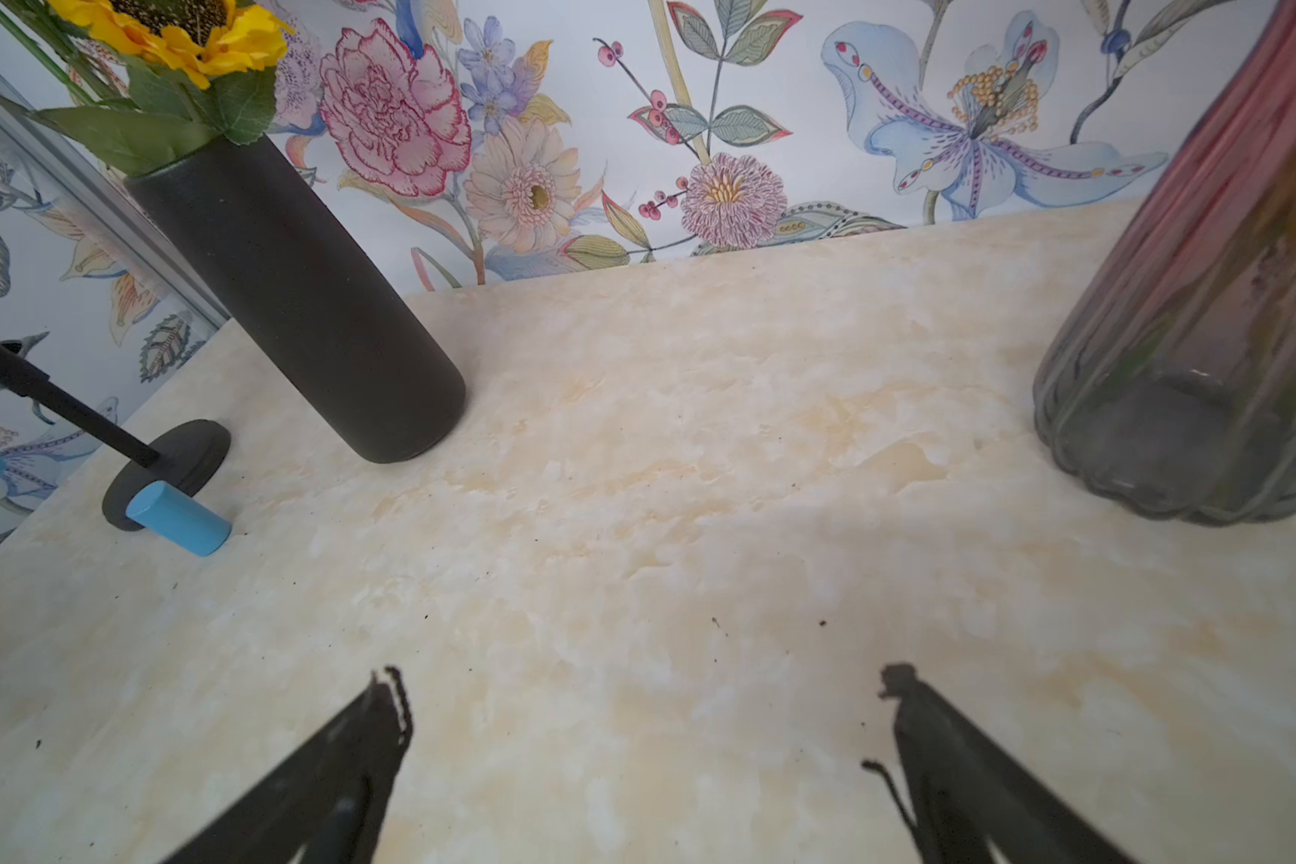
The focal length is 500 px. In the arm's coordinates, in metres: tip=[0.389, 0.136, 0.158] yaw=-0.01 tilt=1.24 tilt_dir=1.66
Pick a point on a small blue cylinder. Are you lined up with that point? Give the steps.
Small blue cylinder: at (176, 517)
Spot straight below the gripper: (753, 839)
Gap right in the image ~ -0.395 m
Gap up in the image ~ 0.183 m
Image right, in the arm's axes = (cos(yaw), sin(yaw)) = (cos(-0.01), sin(-0.01)) = (1.000, -0.010)
Image up, in the arm's axes = (-sin(yaw), cos(yaw)) = (0.010, 1.000)
Move = gap right * image right + gap up * image up = -0.395 * (1.000, -0.010) + 0.183 * (0.010, 1.000) = (-0.393, 0.187) m
Target = tip + move = (0.389, 0.136) + (-0.393, 0.187) = (-0.004, 0.323) m
Distance to move = sqrt((-0.393)**2 + 0.187**2) = 0.435 m
Lined up (within 0.02 m)? 0.435 >= 0.02, so no
